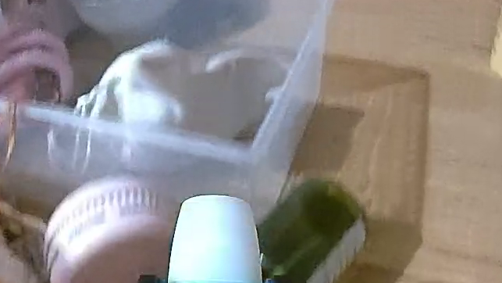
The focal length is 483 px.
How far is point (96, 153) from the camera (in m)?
0.20
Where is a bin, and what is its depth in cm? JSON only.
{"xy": [296, 75], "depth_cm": 20.5}
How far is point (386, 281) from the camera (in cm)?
20.7
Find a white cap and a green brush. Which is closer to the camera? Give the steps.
White cap: at (215, 239), depth: about 12.2 cm
Green brush: at (312, 232), depth: about 18.8 cm
Compare the depths: 12.2 < 18.8
Closer to the camera: white cap
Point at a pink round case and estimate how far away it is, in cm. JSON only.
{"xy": [110, 248], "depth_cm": 16.3}
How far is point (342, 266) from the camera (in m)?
0.19
